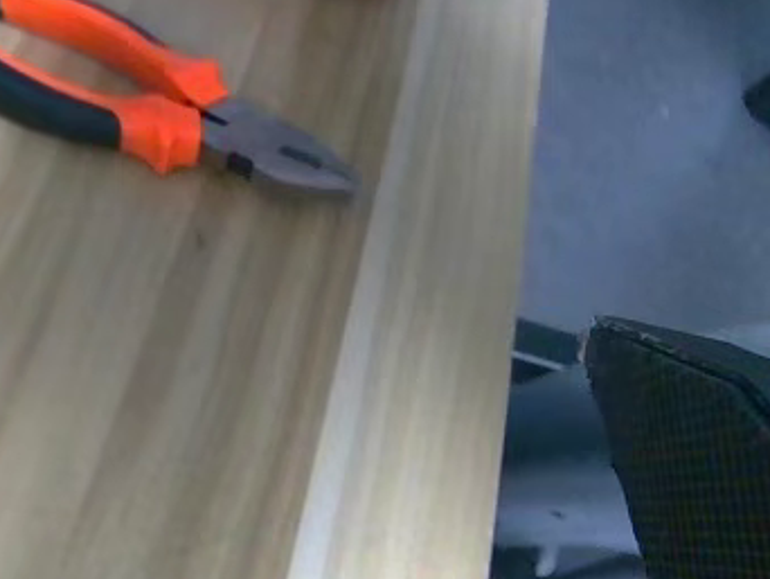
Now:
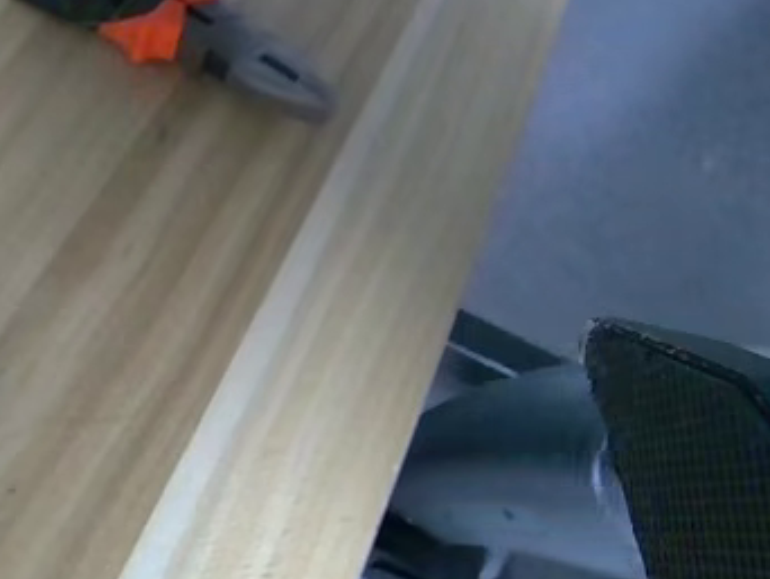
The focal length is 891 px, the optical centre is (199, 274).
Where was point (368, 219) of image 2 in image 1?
[410, 286]
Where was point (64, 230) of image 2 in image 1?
[130, 358]
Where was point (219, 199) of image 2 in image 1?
[268, 295]
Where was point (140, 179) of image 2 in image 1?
[190, 290]
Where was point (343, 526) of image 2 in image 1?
out of view
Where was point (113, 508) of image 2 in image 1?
out of view
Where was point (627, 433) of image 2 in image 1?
on the gripper
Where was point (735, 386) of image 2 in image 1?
on the gripper
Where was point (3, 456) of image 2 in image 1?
out of view
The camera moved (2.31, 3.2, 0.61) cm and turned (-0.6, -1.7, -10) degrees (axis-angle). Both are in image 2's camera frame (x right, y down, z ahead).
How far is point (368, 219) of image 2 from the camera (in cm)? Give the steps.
Same point in image 1: (410, 286)
Lens distortion: small
Without the rotation = (410, 286) rotated by (0.6, 1.7, 10) degrees = (433, 316)
Disparity in y = 316 − 219 = 97 px
Pixels from centre = 316 − 274 = 42 px
Depth = (focal length × move down − pixels from centre × move ahead) / disparity = (891 × 3.2 − 42 × 0.61) / 97 = (2851.2 − 25.62) / 97 = 2825.58 / 97 = 29.1 cm
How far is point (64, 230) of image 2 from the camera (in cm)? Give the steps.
Same point in image 1: (130, 358)
Lens distortion: small
Without the rotation = (130, 358) rotated by (0.6, 1.7, 10) degrees = (144, 338)
Disparity in y = 338 − 230 = 108 px
Pixels from centre = 338 − 274 = 64 px
Depth = (focal length × move down − pixels from centre × move ahead) / disparity = (891 × 3.2 − 64 × 0.61) / 108 = (2851.2 − 39.04) / 108 = 2812.16 / 108 = 26.0 cm
